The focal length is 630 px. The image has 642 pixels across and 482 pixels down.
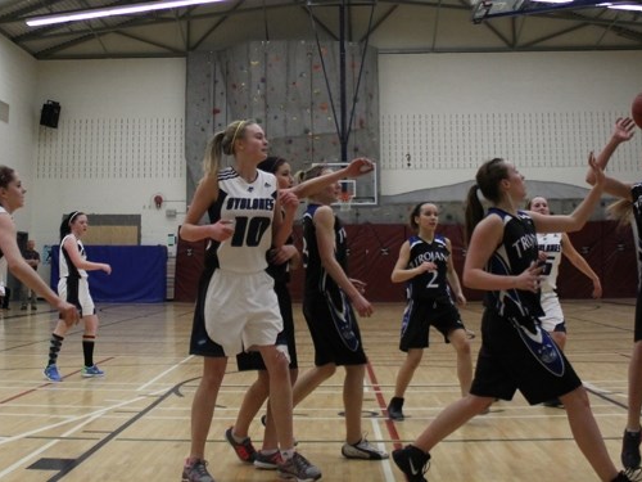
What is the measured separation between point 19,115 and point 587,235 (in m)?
18.6

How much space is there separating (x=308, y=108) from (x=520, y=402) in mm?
16097

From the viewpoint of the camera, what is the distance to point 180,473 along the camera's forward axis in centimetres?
329

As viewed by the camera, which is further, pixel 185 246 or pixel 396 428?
pixel 185 246

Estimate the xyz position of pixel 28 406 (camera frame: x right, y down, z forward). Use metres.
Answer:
(-2.32, 1.32, 5.01)

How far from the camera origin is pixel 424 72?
20.9m

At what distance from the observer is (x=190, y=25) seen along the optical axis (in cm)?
2095

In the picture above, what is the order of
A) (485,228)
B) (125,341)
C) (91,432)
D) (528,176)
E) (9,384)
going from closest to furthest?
(485,228), (91,432), (9,384), (125,341), (528,176)

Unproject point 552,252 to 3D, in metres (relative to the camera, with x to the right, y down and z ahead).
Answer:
(2.02, 0.10, 5.44)

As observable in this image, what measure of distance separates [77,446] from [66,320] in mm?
1408

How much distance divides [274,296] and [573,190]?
19204 mm

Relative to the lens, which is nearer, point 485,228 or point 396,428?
point 485,228

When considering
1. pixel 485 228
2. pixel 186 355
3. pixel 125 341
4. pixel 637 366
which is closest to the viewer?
pixel 485 228

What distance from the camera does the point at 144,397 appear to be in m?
5.37

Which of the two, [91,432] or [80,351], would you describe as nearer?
[91,432]

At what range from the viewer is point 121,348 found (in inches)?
348

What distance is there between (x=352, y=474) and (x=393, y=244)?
1681 cm

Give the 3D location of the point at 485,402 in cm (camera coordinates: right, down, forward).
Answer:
(72, 70, 272)

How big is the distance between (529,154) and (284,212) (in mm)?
18832

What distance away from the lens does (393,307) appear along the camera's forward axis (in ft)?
59.1

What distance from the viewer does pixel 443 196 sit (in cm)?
2037

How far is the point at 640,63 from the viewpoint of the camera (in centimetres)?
2082

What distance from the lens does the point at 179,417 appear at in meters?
4.63
